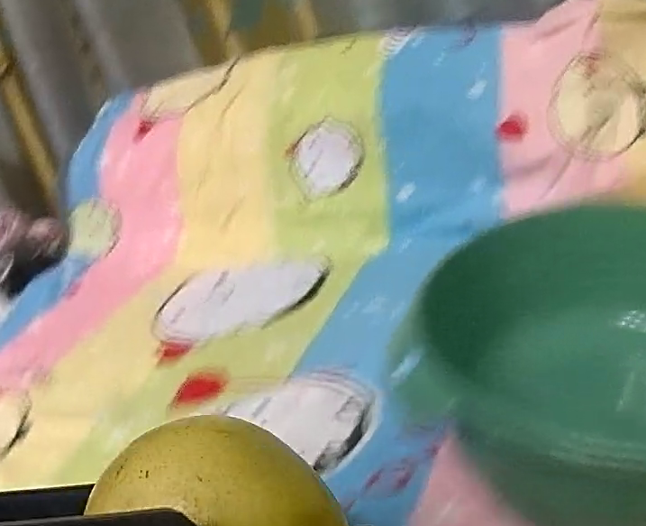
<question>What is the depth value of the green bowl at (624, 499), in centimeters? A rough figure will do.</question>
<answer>15</answer>
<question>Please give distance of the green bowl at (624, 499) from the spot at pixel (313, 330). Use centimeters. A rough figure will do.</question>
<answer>29</answer>
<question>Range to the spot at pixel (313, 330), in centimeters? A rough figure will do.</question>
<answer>41</answer>
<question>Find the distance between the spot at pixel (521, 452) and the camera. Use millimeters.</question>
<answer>163</answer>
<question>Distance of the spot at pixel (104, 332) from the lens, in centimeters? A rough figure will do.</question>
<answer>51</answer>
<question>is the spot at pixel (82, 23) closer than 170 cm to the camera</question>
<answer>yes</answer>
